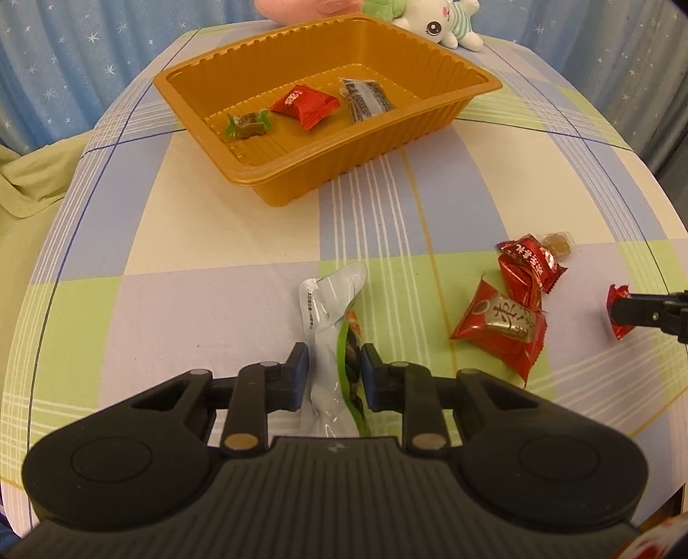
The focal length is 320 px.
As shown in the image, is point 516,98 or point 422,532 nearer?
point 422,532

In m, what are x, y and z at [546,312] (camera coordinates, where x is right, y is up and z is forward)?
(0.152, -0.029, 0.195)

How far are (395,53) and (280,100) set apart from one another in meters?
0.15

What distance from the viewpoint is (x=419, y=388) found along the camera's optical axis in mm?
85

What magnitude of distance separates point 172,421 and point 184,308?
0.14 meters

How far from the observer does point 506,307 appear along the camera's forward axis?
6.44 inches

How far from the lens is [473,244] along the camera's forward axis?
0.22m

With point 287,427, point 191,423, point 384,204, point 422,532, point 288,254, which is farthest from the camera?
point 384,204

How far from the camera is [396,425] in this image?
0.16 metres

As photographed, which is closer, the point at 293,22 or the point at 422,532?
the point at 422,532

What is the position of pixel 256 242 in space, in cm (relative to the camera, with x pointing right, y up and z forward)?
(-5.5, 2.1, 21.8)

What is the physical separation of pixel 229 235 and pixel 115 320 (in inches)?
4.10

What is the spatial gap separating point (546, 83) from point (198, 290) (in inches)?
24.68

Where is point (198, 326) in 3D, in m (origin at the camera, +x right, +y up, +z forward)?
(-0.086, -0.033, 0.186)

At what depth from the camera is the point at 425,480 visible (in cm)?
4.8

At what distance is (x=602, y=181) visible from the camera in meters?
0.28

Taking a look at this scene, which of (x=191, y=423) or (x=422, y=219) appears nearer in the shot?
(x=191, y=423)

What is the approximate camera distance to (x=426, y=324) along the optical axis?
0.19m

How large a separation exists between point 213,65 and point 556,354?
392 mm

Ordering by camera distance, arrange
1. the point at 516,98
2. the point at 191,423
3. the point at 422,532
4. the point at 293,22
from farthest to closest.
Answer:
the point at 293,22 > the point at 516,98 > the point at 191,423 > the point at 422,532

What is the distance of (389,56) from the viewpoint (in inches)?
12.45

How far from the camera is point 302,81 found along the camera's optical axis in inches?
12.81

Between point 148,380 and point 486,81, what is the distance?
1.230ft
